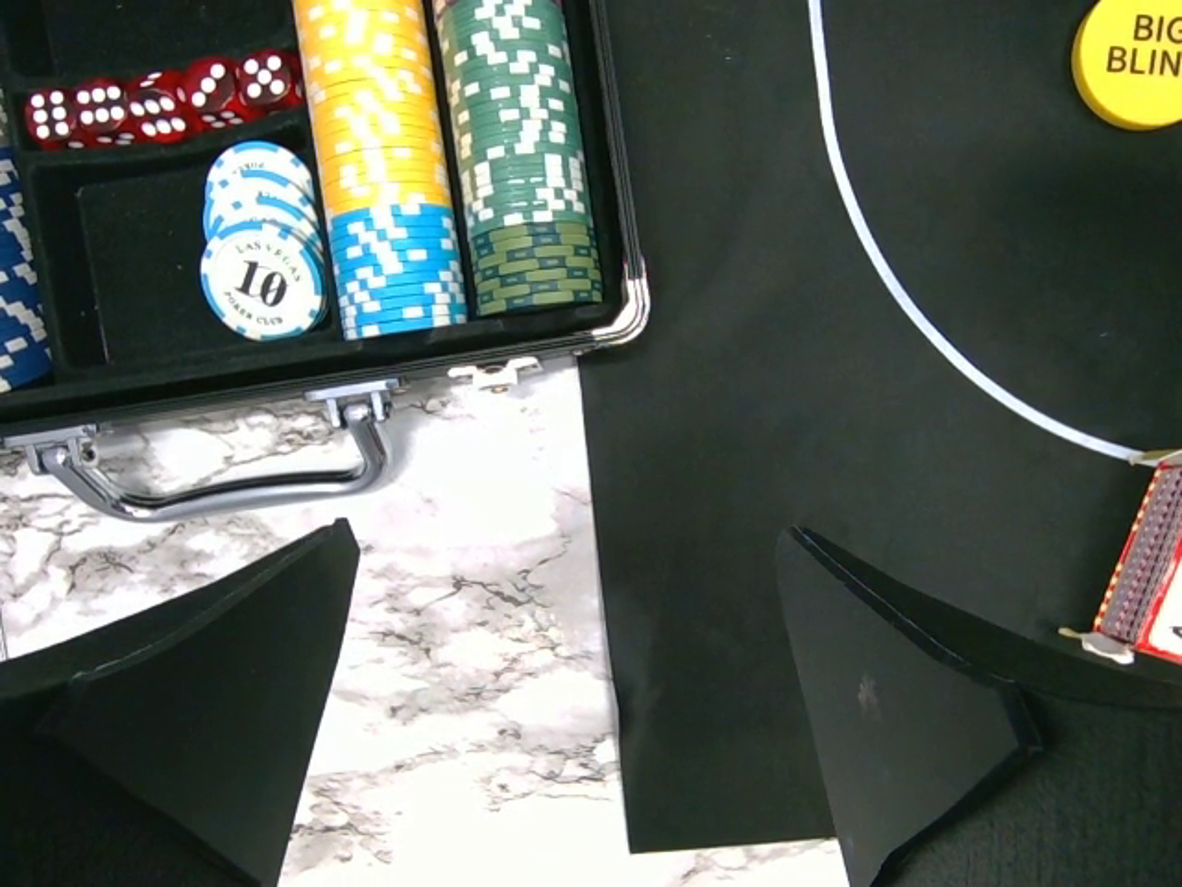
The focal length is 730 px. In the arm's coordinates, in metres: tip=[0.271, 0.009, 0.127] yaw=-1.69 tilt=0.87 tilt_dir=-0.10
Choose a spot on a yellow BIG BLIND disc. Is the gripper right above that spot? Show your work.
Yellow BIG BLIND disc: pixel (1127, 56)
Going straight down, the gripper lands at: (587, 501)
Gap right in the picture ~ 0.184 m
Gap up in the picture ~ 0.152 m
Picture right, in the arm's axes = (cos(yaw), sin(yaw)) = (cos(-1.69), sin(-1.69)) = (-0.119, -0.993)
Picture up, in the arm's axes = (-sin(yaw), cos(yaw)) = (0.993, -0.119)
Move = gap right * picture right + gap up * picture up = 0.184 * (-0.119, -0.993) + 0.152 * (0.993, -0.119) = (0.129, -0.201) m
Goal = tip + move = (0.271, 0.009) + (0.129, -0.201) = (0.400, -0.192) m
Length of the move = sqrt(0.129**2 + (-0.201)**2) = 0.239 m
Lined up (within 0.02 m)? 0.239 >= 0.02, so no
